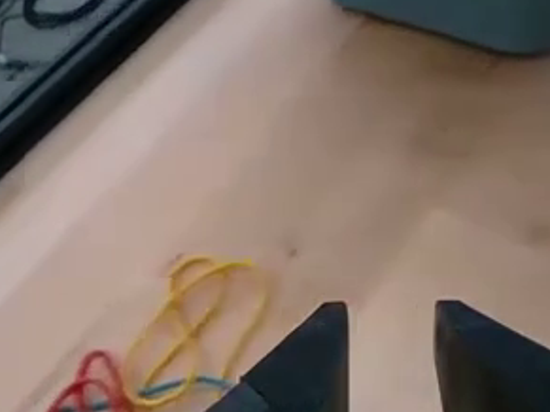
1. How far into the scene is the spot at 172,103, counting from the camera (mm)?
329 millimetres.
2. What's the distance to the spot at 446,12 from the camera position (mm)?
274 millimetres.
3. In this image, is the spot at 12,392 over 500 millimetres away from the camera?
No.
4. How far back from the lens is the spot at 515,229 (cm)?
22.7 centimetres.
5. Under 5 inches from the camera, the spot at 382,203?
No.
